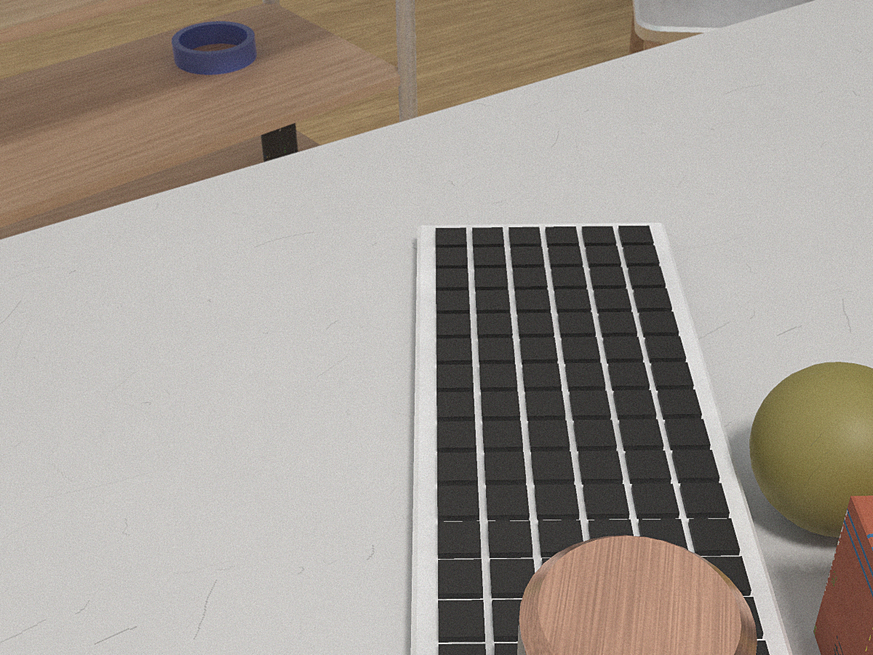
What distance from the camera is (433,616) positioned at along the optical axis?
16.37 inches

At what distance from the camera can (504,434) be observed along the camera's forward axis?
0.487 meters

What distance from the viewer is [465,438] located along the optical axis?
1.592 ft

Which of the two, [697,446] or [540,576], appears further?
[697,446]

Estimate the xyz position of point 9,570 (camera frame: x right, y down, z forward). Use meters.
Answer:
(-0.163, 0.093, 0.453)

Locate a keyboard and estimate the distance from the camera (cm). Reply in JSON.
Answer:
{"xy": [561, 423], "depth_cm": 49.2}

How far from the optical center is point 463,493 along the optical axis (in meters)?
0.460

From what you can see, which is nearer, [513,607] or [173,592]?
[513,607]

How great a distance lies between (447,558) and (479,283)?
175 millimetres

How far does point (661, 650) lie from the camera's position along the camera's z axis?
0.256 metres

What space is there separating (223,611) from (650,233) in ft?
0.978

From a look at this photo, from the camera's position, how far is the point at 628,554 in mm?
278

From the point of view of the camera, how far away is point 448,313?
0.558 m

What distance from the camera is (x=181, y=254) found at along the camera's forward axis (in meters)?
0.629

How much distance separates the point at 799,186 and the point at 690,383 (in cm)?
22.1

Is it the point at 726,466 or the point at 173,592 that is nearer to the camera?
the point at 173,592

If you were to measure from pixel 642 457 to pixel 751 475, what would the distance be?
0.051 m

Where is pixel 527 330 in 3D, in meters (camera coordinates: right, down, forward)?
(0.042, 0.001, 0.544)
